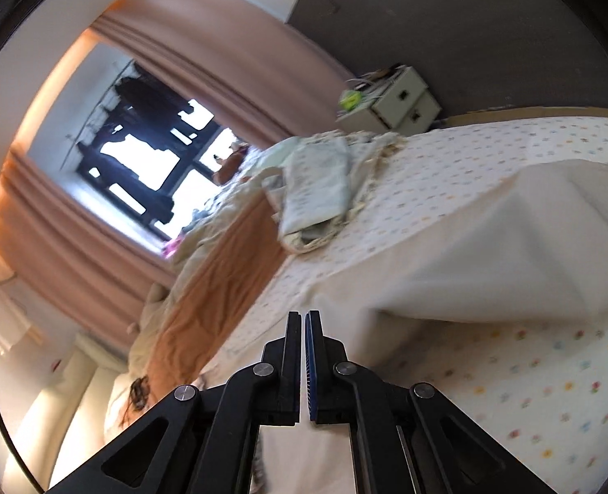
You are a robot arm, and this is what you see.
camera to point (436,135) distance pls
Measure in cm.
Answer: 41.3cm.
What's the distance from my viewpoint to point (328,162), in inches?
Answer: 24.8in.
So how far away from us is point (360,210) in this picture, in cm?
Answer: 47.4cm.
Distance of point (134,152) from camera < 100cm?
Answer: No.
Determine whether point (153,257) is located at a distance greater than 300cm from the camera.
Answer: No.
